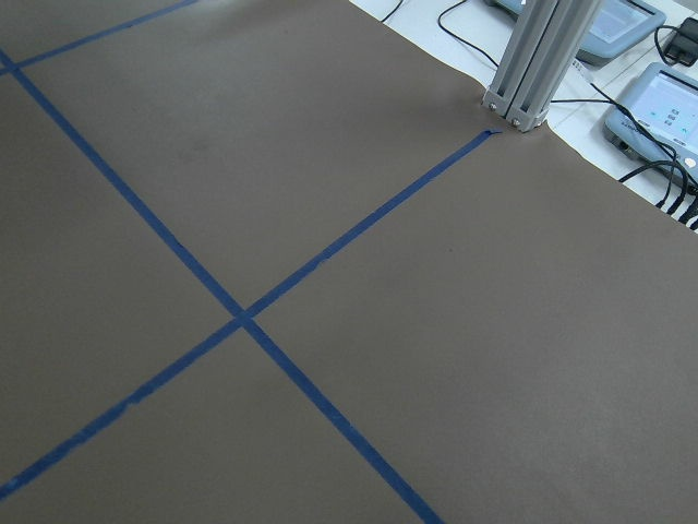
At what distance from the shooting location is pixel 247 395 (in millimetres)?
374

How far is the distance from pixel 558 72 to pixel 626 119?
11.12 inches

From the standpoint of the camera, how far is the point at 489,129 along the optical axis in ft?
1.857

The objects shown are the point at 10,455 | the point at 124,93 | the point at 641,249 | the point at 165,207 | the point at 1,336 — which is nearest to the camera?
the point at 10,455

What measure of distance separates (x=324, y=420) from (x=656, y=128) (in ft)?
2.149

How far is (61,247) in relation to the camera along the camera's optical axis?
42.6 centimetres

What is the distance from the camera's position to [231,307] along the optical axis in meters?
0.413

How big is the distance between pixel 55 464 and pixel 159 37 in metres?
0.477

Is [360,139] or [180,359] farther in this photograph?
[360,139]

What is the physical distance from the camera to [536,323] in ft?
1.428

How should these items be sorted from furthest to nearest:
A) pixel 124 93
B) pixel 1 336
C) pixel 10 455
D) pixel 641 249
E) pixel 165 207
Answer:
pixel 124 93, pixel 641 249, pixel 165 207, pixel 1 336, pixel 10 455

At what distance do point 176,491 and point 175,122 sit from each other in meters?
0.356

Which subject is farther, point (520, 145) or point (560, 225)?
point (520, 145)

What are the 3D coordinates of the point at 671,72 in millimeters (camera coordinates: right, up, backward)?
(513, 300, -803)

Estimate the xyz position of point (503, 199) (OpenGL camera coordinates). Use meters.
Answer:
(0.155, 0.062, -0.511)

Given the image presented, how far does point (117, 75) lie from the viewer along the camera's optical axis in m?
0.551

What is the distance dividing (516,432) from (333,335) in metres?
0.158

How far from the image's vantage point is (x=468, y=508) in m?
0.348

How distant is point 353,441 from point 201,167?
29.5 centimetres

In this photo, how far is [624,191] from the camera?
53.5cm

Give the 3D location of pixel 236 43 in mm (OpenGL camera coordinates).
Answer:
(-137, 261, -605)

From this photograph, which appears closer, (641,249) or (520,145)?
(641,249)

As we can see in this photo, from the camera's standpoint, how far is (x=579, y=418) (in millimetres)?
392
